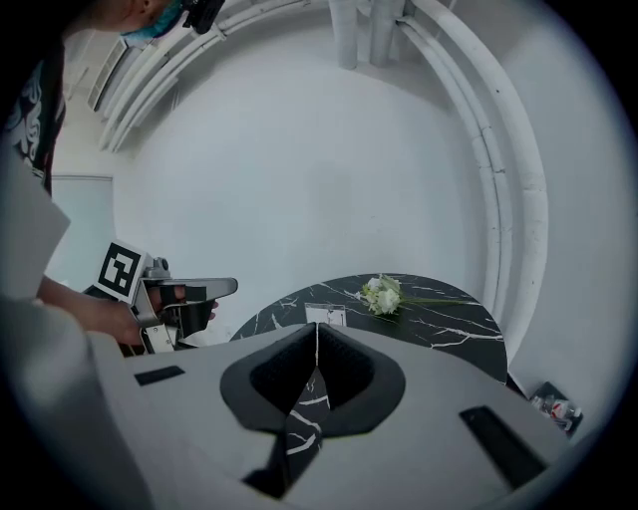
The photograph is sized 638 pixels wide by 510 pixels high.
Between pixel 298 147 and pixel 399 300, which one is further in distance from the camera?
pixel 298 147

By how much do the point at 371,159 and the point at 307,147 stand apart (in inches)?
13.36

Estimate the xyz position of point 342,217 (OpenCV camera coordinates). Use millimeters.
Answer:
(121, -177, 753)

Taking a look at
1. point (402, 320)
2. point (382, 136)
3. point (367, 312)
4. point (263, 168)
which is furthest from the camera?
point (263, 168)

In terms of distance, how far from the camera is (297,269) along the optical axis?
0.85 m

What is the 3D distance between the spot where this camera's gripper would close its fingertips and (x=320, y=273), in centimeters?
72.4

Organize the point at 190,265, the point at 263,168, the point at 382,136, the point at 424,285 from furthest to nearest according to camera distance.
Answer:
the point at 190,265
the point at 263,168
the point at 382,136
the point at 424,285

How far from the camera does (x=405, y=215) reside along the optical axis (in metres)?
0.69

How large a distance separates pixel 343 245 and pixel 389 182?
0.40m

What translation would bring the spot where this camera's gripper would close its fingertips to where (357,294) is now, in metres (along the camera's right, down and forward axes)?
(0.163, 0.117, 0.478)

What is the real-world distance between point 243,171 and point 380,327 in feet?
3.33

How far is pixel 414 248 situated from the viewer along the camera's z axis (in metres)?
0.70

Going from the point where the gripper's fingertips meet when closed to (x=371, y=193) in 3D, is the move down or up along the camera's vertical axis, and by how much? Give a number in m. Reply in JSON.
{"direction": "up", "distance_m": 0.345}

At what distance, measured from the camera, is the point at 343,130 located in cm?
65.9

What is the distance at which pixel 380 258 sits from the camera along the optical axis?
0.75 metres

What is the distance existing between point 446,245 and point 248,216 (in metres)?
1.12

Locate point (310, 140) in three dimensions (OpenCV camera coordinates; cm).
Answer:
(-4.4, -59.5, 69.8)

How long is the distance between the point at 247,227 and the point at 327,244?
19.30 inches

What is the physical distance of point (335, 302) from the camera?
564 mm

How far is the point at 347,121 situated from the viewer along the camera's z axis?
2.108ft

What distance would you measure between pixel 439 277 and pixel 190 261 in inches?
67.85

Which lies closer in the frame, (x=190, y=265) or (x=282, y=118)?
(x=282, y=118)

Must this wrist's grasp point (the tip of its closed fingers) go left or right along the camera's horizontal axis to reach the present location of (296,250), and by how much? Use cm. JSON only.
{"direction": "left", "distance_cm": 11.6}

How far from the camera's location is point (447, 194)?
0.62m

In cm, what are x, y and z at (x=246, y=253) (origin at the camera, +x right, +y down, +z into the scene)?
(-44.9, 0.8, 88.9)

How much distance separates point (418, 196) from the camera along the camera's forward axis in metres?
0.66

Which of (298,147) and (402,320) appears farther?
(298,147)
